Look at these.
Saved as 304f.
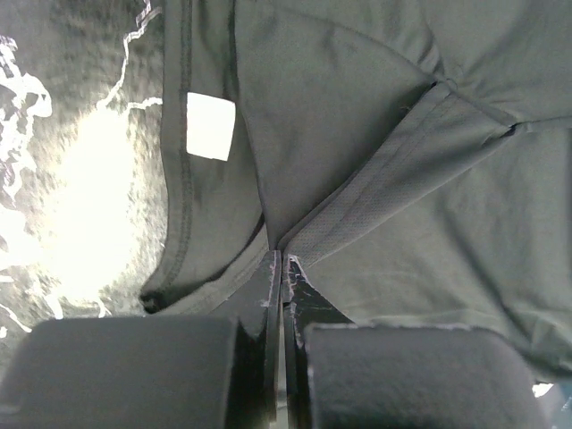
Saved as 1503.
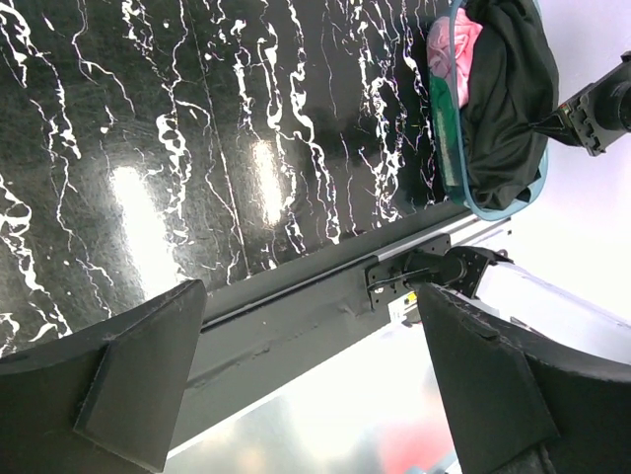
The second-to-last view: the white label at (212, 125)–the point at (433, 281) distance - 0.200 m.
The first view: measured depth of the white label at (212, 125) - 0.190 m.
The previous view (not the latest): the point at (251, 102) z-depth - 0.188 m.
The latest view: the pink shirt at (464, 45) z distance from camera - 0.532 m.
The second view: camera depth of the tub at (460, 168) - 0.586 m.
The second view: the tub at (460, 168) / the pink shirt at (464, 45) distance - 0.171 m.
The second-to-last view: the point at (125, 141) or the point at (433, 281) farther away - The point at (433, 281).
